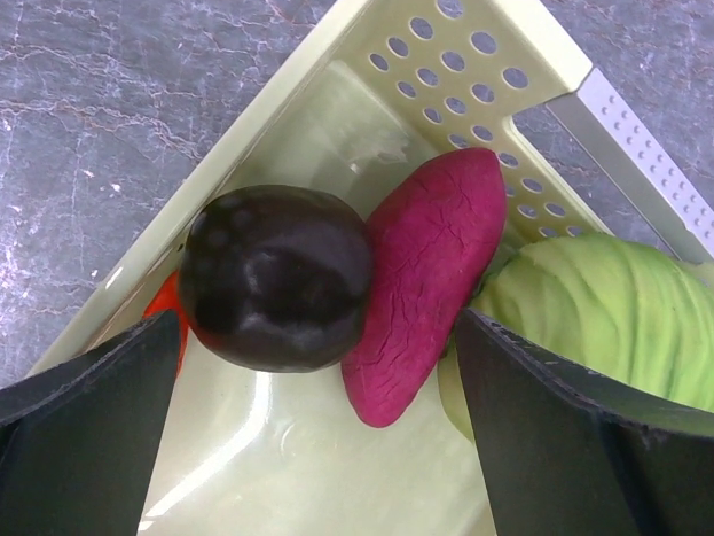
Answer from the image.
Give me the width of the eggplant, please. I need it in millimeters.
58 mm.
please estimate depth for the eggplant
I need it in millimeters.
144 mm.
How far back from the lens is the green cabbage at (x=590, y=294) in millimeters?
147 mm.
